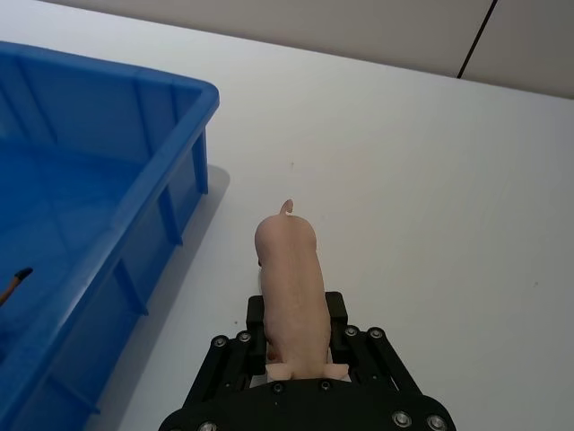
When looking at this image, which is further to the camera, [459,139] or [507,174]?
[459,139]

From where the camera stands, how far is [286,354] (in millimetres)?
143

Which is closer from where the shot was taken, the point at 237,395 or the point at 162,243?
the point at 237,395

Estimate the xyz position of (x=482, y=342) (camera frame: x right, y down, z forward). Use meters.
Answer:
(0.111, 0.072, 0.198)

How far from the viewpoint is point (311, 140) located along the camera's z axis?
0.308m

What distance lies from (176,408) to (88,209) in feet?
0.447

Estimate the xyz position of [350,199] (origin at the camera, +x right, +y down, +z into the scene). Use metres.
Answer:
(0.048, -0.012, 0.265)

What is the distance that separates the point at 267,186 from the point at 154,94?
0.099m

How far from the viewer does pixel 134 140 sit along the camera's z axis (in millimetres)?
238

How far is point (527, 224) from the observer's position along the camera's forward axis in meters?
0.266

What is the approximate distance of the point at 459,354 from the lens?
0.192 meters

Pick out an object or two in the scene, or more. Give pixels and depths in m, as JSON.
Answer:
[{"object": "blue box", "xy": [134, 78], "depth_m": 0.207}, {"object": "pale pink pig-like doll", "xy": [292, 283], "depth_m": 0.153}]

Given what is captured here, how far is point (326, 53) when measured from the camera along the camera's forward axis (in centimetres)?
42.9

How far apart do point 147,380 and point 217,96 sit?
153 millimetres

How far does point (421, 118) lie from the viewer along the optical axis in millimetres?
348

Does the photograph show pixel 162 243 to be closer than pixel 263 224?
No

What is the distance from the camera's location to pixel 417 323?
0.662 ft

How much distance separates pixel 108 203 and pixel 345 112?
225 millimetres
